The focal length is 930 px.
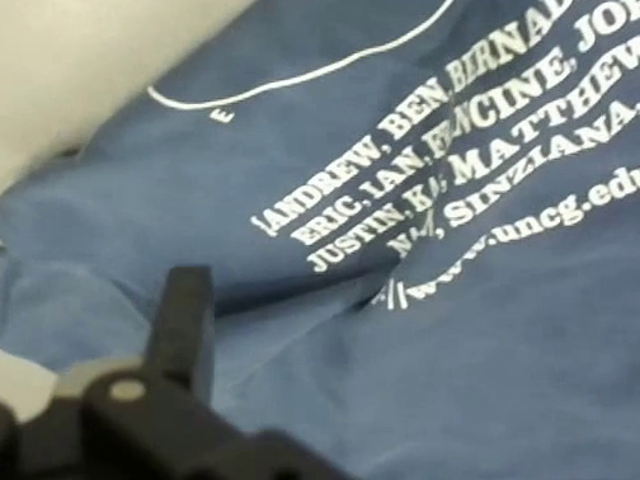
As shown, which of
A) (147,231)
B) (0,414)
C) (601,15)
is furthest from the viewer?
(147,231)

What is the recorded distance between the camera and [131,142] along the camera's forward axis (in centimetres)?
35.9

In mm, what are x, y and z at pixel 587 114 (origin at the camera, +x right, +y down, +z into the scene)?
(85, -40, 300)

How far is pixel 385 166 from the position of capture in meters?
0.352

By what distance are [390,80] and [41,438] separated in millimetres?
228

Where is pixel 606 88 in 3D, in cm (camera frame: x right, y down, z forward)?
(9.0, -4.8, 29.6)

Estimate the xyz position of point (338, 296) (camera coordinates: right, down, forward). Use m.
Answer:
(0.008, 0.024, 0.403)

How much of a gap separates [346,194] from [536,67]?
0.339ft

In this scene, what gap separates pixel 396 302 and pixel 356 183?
50mm

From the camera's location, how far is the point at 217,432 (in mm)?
105

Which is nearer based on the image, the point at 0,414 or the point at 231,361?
the point at 0,414

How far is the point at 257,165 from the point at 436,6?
10.4 cm

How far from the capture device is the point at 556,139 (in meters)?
0.307

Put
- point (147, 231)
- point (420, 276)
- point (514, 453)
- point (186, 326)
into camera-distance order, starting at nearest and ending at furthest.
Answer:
point (186, 326) < point (420, 276) < point (147, 231) < point (514, 453)

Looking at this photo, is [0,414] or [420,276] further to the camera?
[420,276]

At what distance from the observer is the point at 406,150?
0.345 metres

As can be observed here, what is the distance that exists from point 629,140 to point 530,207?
0.041 metres

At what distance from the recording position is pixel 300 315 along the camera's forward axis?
0.408 m

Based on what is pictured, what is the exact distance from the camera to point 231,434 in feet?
0.346

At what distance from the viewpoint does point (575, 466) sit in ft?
1.470

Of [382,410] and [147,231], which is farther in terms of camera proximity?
[382,410]

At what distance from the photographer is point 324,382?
0.463 metres

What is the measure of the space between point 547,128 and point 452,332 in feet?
0.426
